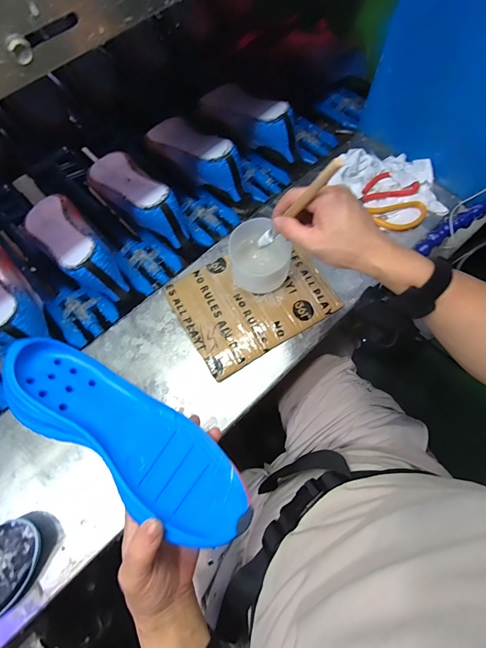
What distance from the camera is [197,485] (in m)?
0.328

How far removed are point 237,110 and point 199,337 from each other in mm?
461

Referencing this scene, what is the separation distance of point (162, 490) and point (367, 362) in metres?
1.203

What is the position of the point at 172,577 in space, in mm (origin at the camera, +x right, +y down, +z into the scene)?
(-67, 241, 317)

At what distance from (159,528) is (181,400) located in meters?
0.211

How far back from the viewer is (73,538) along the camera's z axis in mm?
433

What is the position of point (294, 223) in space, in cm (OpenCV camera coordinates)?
(5.7, -11.3, 37.4)

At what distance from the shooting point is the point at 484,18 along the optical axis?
1.464ft

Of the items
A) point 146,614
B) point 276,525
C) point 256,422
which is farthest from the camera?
point 256,422

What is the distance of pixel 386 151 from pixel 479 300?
1.515 ft

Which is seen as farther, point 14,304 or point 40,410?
point 14,304

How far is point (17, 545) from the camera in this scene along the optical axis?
41.7 cm

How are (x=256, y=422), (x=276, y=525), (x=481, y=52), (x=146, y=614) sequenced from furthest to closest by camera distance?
(x=256, y=422), (x=481, y=52), (x=276, y=525), (x=146, y=614)

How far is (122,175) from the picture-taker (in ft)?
1.931

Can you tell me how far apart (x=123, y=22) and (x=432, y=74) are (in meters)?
0.499

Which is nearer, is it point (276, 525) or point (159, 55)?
point (276, 525)

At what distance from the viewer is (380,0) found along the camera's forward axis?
1.804 ft

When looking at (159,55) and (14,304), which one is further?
(159,55)

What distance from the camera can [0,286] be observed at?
515 mm

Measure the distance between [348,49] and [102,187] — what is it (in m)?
0.574

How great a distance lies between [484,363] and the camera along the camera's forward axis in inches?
14.09

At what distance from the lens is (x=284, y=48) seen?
2.558ft

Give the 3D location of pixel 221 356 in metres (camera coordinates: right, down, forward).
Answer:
(-0.031, 0.048, 0.492)
